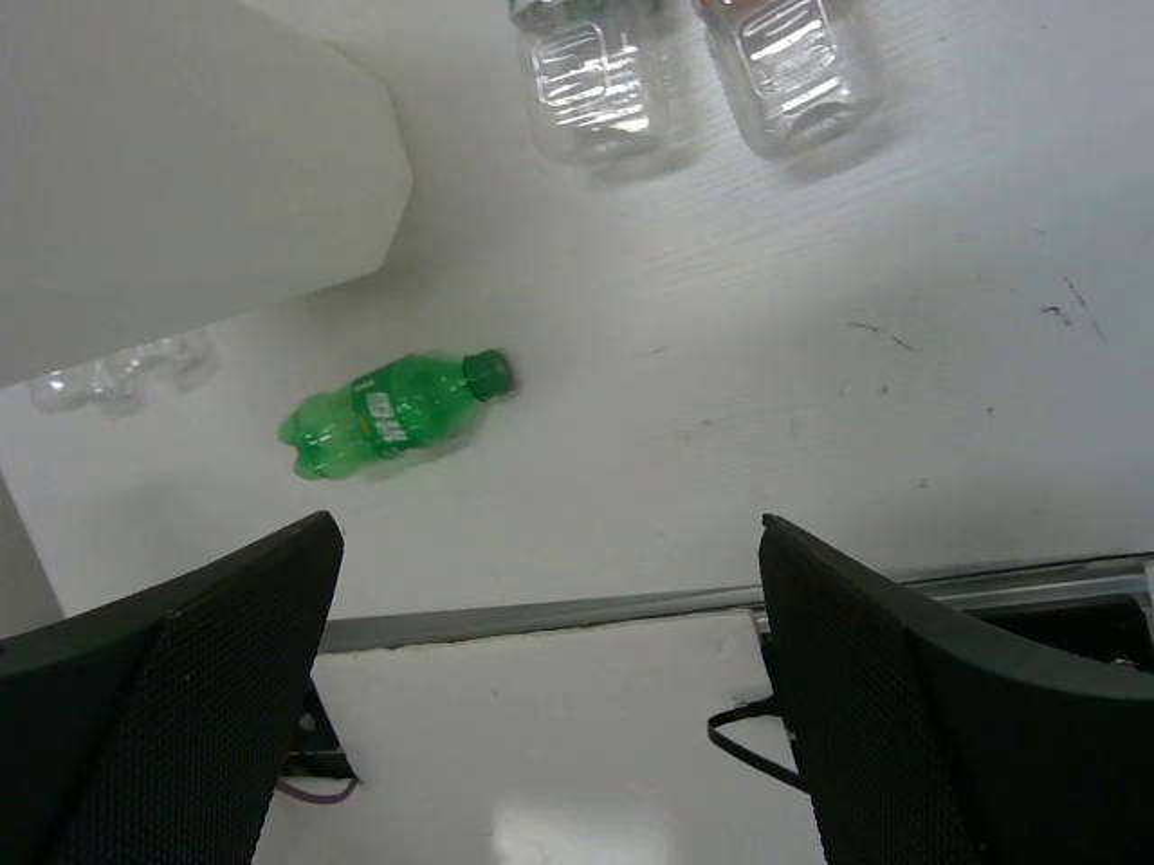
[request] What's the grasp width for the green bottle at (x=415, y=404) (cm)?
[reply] 5.5 centimetres
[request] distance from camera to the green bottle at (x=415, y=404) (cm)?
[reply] 44.8 centimetres
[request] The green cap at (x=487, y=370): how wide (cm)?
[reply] 2.8 centimetres
